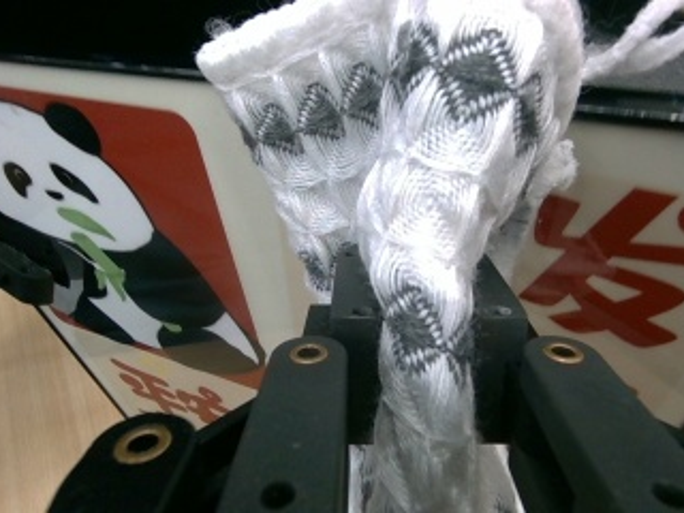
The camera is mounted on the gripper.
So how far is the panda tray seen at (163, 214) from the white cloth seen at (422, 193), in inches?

4.6in

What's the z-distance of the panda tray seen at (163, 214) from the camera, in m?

0.162m

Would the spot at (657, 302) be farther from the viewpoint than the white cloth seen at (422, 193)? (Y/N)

Y

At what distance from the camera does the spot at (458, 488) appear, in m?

0.076m

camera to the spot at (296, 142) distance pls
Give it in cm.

8.9cm

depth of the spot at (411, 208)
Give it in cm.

7.0cm

